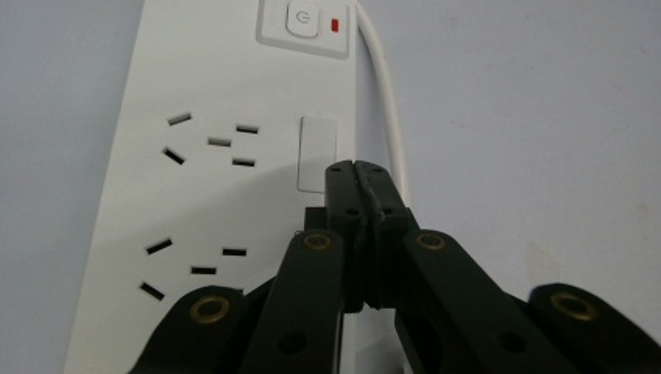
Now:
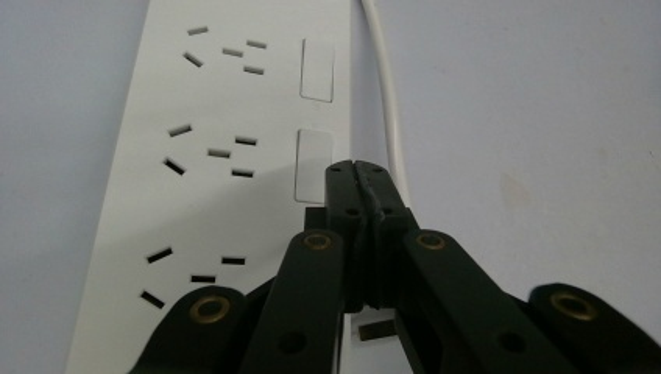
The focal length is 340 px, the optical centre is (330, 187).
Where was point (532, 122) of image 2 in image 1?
[562, 179]
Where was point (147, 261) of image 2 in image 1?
moved
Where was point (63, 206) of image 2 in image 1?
[33, 324]
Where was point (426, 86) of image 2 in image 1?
[442, 146]
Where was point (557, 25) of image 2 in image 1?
[590, 60]
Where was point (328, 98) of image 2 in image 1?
hidden
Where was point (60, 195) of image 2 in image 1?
[30, 311]
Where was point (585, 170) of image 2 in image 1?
[622, 231]
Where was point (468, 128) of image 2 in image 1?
[489, 192]
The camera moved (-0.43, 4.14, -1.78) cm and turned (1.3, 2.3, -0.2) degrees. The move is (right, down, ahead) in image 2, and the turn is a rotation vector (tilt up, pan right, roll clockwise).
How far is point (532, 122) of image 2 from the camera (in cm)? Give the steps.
Same point in image 1: (562, 179)
Lens distortion: small
Corrected for the turn = (562, 179) rotated by (-1.3, -2.3, 0.2) degrees = (542, 188)
Shift in y = 188 - 122 = 66 px
Pixels from centre = 188 - 187 = 1 px
Depth = (focal length * move down - pixels from centre * move ahead) / shift = (340 * 4.14 - 1 * (-1.78)) / 66 = (1407.6 - (-1.78)) / 66 = 1409.38 / 66 = 21.4 cm
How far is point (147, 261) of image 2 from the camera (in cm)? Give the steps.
Same point in image 1: it moved, so can't triangulate
Depth by eye: about 10.8 cm
